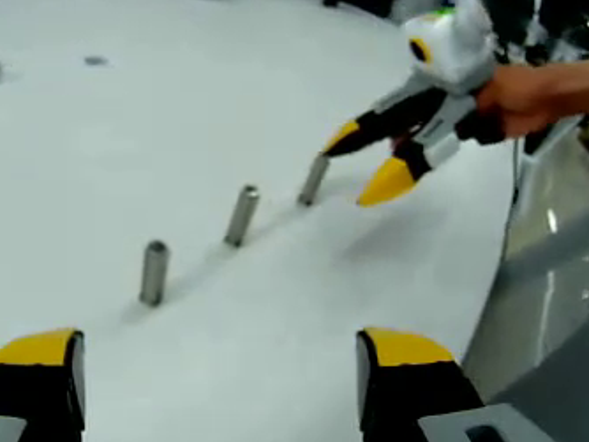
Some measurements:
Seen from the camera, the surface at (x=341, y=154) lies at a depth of 35.2cm.
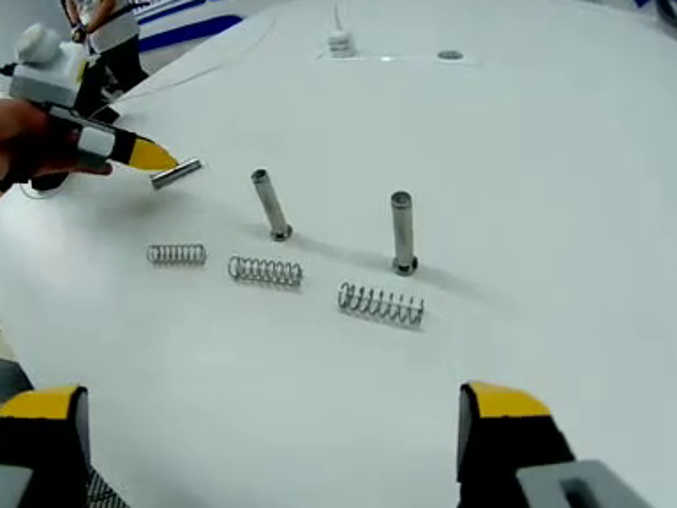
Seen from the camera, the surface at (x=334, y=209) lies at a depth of 29.1cm.
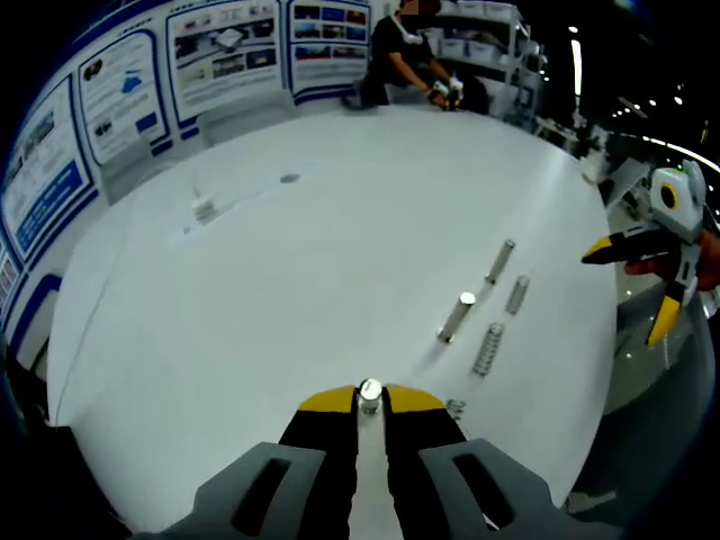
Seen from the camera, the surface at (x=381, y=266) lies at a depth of 26.3cm.
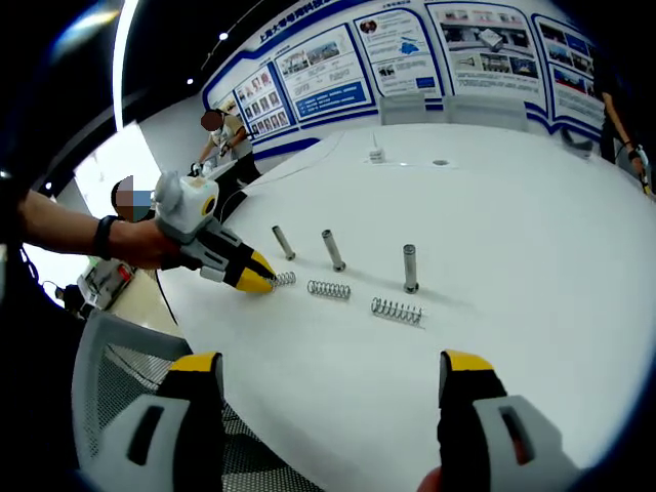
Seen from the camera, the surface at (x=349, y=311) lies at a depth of 22.7cm.
